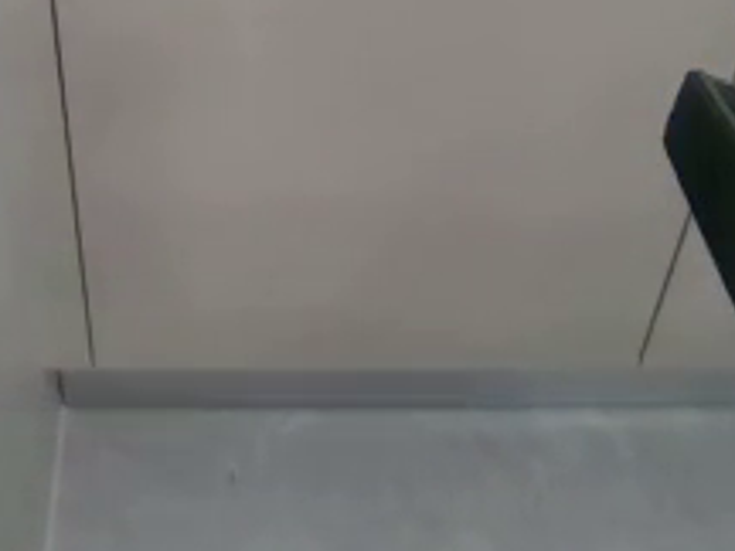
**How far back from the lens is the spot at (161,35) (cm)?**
57.3 cm

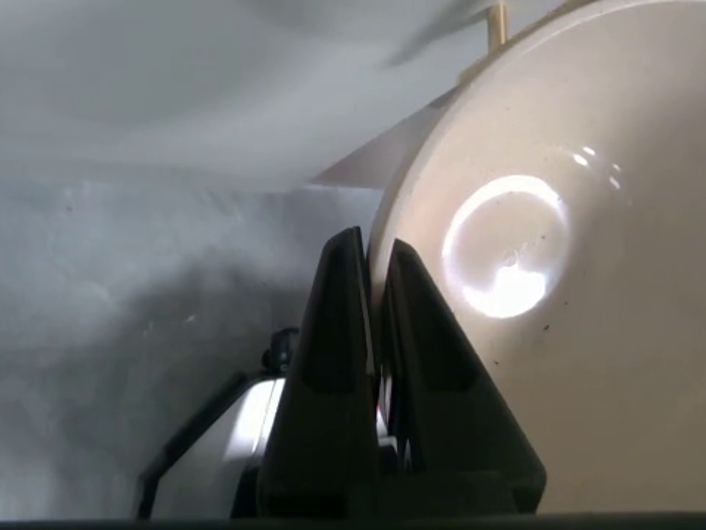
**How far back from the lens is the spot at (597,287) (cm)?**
16.9 cm

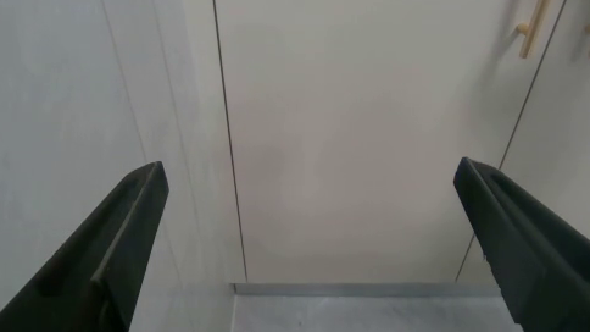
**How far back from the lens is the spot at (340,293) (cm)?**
79.6 cm

